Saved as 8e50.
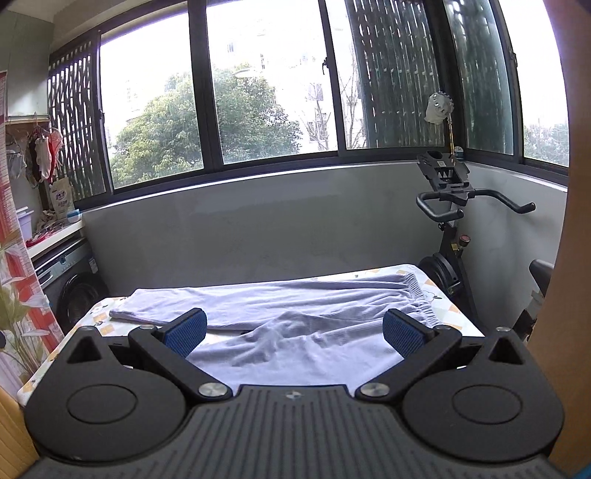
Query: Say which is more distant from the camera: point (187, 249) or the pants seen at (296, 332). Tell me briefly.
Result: Point (187, 249).
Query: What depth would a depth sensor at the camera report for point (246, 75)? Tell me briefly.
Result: I'd estimate 132 centimetres.
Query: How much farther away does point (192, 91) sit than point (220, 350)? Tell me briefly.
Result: Close to 76 centimetres.
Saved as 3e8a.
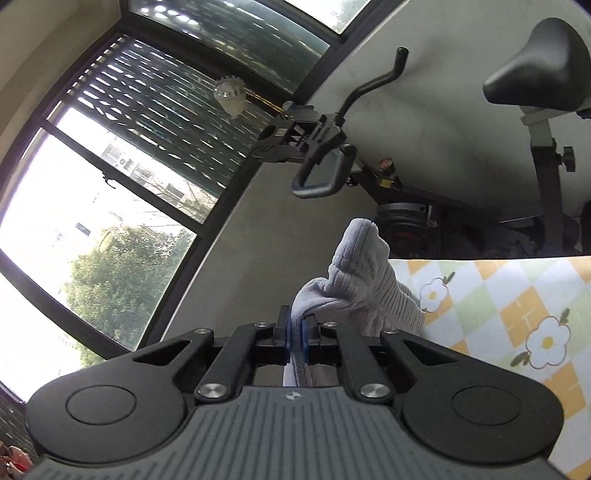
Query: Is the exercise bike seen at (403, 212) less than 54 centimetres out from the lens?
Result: No.
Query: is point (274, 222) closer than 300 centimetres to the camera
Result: Yes.
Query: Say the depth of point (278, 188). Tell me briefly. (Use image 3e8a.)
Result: 115 centimetres, roughly.
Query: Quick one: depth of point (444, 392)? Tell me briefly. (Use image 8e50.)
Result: It's roughly 5 centimetres from the lens.
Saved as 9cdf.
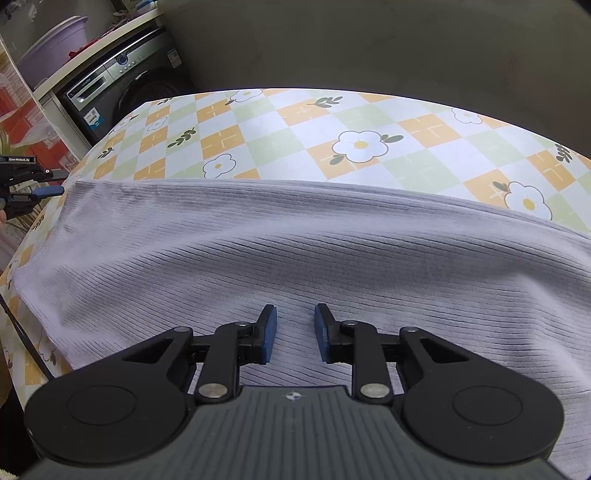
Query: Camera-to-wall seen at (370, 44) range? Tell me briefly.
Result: It's 71 centimetres away.
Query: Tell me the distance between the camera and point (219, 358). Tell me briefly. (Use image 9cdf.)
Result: Around 7 centimetres.
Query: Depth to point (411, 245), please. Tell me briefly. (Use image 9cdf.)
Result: Approximately 16 centimetres.
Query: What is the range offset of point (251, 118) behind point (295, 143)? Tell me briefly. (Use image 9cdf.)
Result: Depth difference is 5 centimetres.
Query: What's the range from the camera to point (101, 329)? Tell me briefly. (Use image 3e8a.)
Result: Somewhere near 100 centimetres.
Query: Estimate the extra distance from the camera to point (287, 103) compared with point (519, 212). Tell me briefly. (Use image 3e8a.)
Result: That's about 62 centimetres.
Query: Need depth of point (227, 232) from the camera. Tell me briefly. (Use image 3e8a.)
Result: Roughly 108 centimetres from the viewpoint.
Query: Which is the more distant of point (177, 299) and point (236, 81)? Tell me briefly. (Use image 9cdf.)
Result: Point (236, 81) sits farther back.
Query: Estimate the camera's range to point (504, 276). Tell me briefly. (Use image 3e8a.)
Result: About 27 centimetres from the camera.
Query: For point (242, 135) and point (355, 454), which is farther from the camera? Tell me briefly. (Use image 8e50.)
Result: Point (242, 135), I'd say.
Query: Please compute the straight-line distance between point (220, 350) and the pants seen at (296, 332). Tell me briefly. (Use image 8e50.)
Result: Just about 18 centimetres.
